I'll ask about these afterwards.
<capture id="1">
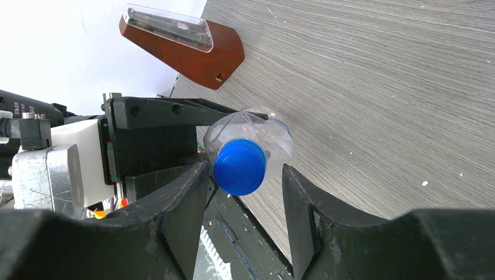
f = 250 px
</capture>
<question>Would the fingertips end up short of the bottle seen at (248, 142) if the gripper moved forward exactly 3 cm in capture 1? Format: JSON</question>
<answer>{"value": false}</answer>
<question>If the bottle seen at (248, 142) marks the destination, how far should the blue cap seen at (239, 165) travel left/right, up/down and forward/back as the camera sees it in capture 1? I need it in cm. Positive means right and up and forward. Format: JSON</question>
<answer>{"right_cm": 0.5, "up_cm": 1.3, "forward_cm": 0.9}</answer>
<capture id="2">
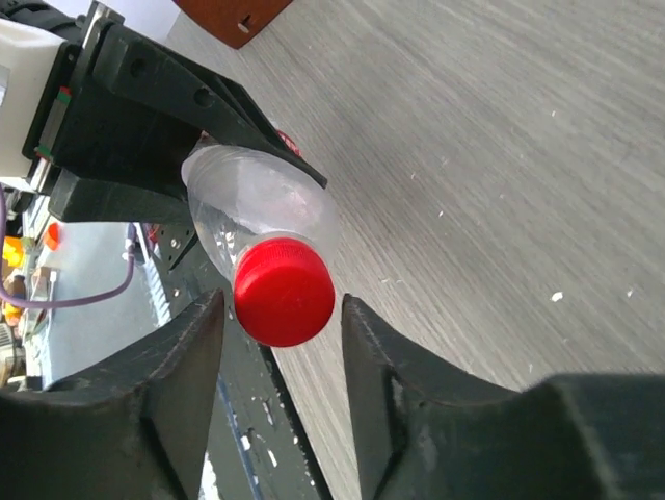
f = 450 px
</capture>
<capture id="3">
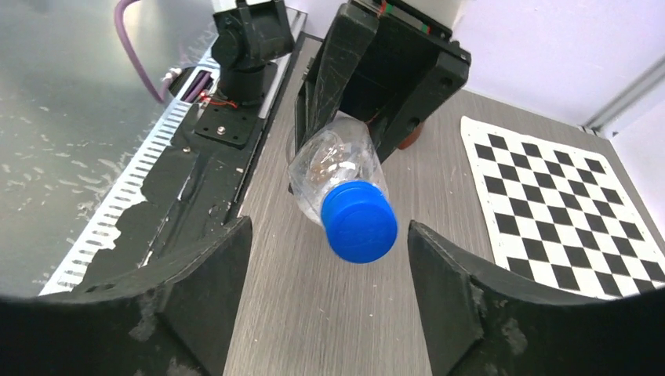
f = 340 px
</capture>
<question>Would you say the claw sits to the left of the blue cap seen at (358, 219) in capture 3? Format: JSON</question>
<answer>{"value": true}</answer>
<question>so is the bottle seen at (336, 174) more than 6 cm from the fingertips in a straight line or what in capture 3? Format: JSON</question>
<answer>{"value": false}</answer>
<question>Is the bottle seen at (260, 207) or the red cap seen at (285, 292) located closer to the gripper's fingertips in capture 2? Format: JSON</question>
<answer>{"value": "red cap"}</answer>
